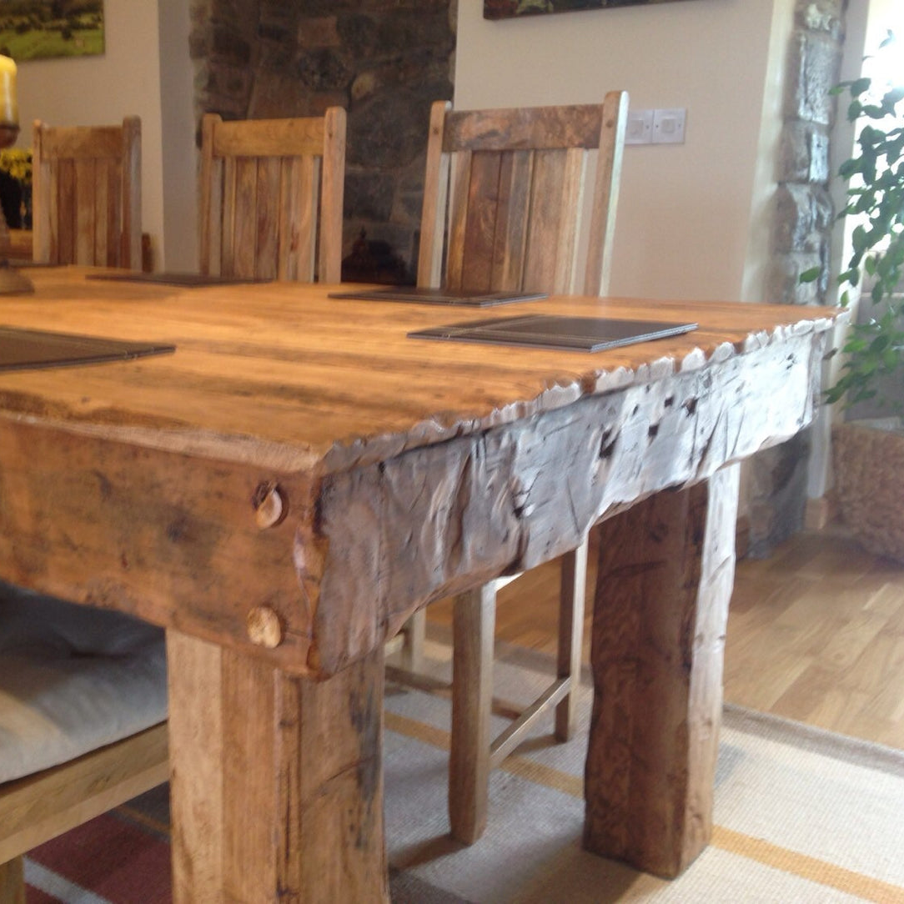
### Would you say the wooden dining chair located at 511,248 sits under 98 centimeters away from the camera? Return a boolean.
False

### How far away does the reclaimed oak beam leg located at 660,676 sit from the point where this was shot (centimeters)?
195.8 centimeters.

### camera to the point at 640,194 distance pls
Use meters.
3.215 meters.

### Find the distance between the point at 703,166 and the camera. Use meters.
3.118 meters.

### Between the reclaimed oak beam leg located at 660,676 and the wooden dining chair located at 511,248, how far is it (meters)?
0.795 meters.

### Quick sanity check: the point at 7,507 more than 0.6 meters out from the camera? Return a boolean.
True

